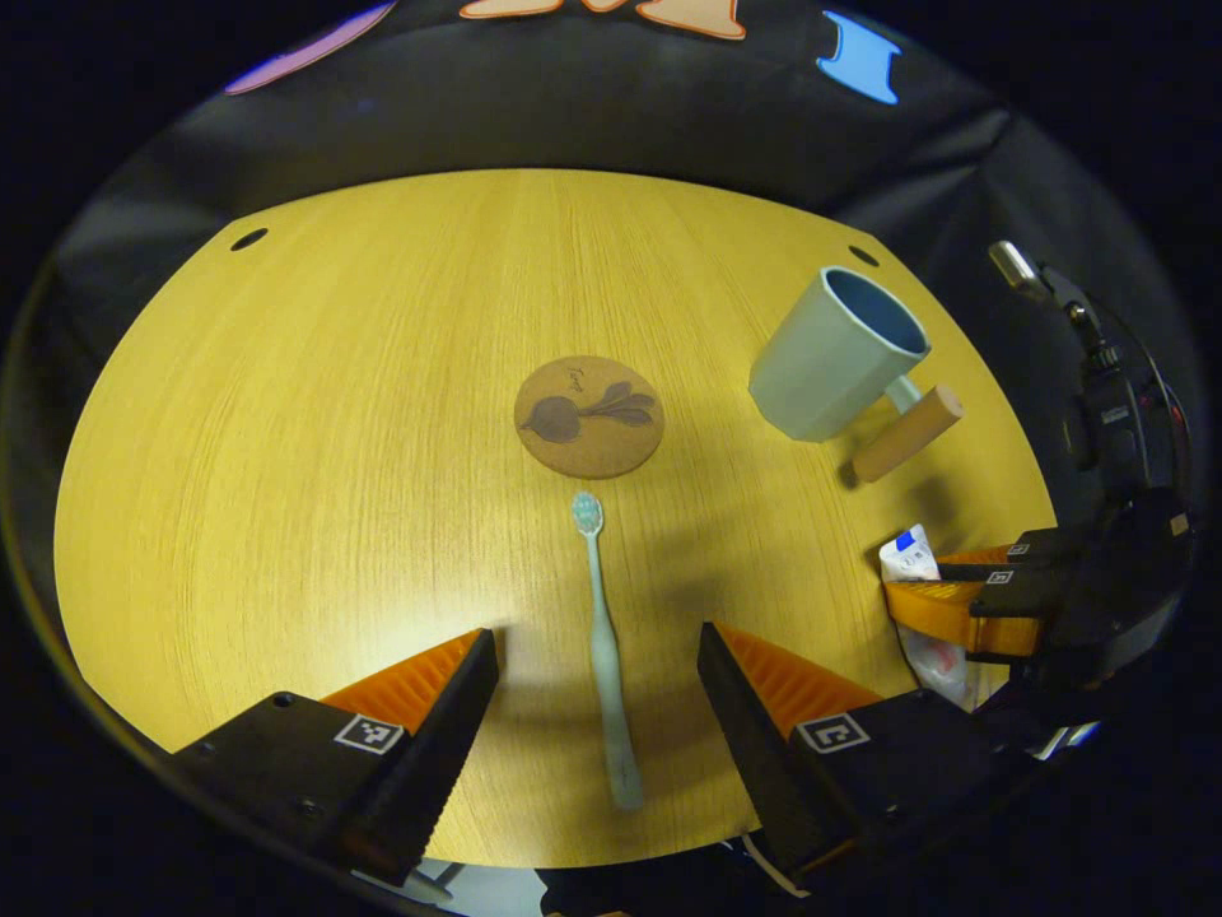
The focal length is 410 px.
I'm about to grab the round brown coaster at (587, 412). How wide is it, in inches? About 3.2 in.
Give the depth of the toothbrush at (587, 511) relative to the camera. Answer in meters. About 0.186 m.
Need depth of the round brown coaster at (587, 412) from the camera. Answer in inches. About 8.5 in.
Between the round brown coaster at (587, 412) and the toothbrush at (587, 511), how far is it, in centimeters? About 6.4 cm.
